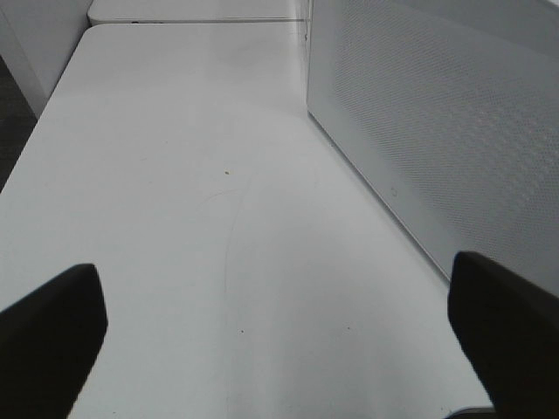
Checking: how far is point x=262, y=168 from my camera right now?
approximately 487 millimeters
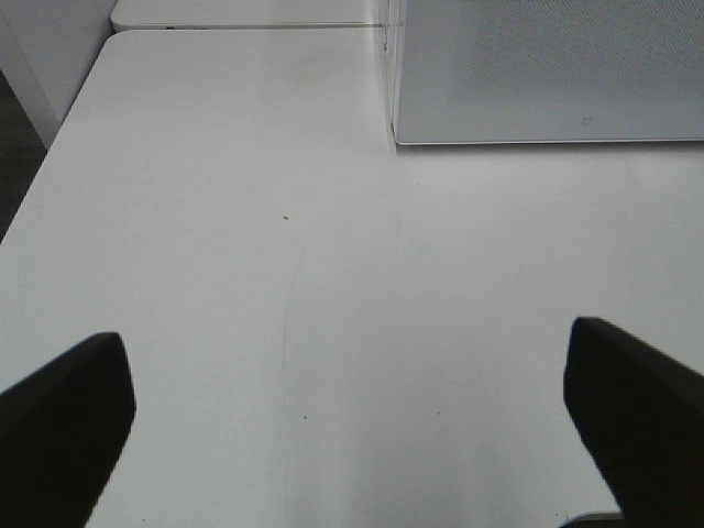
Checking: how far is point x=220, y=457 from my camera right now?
approximately 349 millimeters
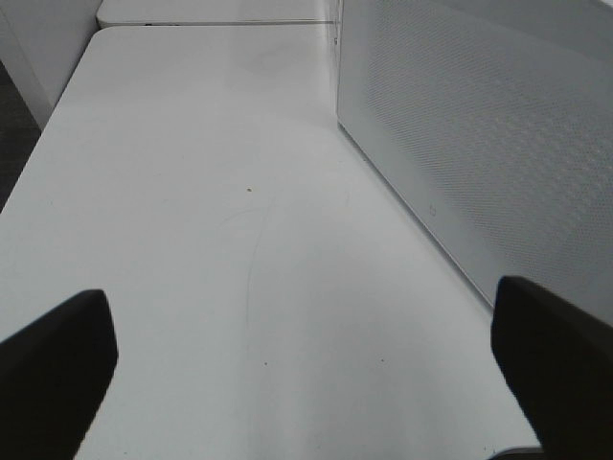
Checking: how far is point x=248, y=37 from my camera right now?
approximately 672 millimeters
